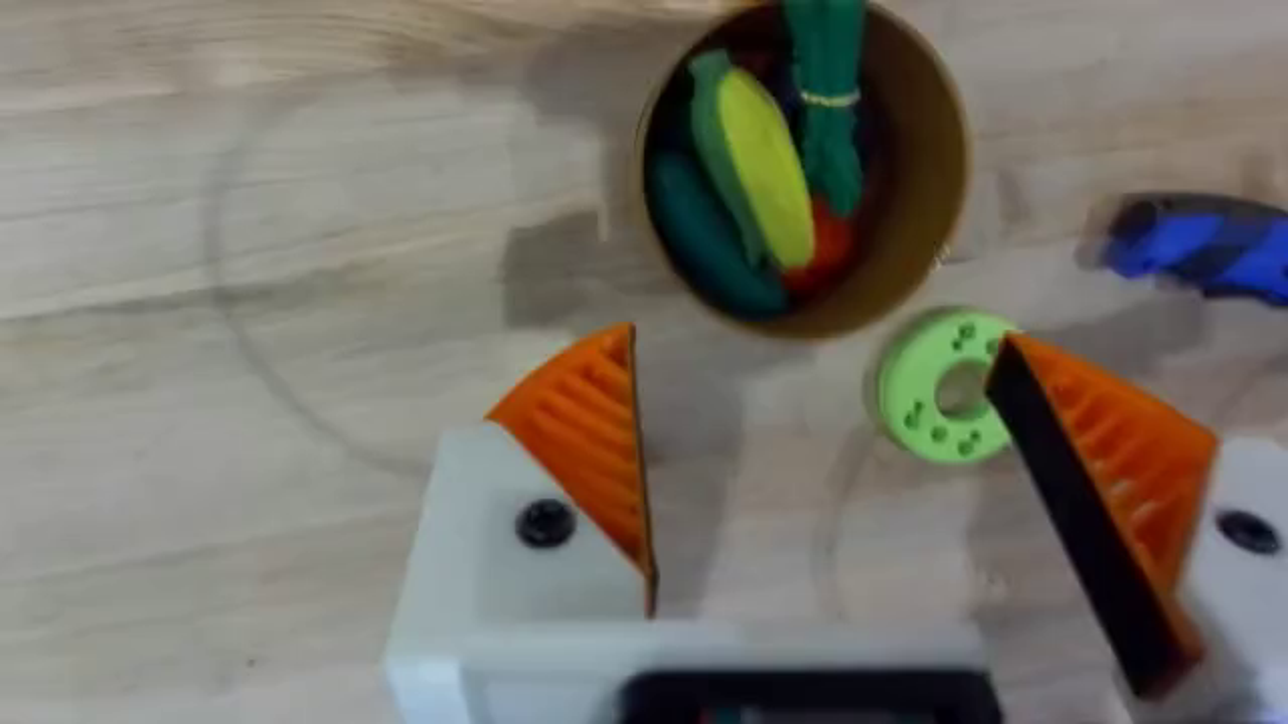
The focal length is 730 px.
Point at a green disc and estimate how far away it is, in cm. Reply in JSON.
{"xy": [954, 435], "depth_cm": 41.3}
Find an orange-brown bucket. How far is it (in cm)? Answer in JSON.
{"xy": [918, 169], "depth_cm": 32.8}
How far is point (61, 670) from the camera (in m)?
0.39
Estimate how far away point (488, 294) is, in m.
0.39
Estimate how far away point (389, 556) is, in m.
0.40
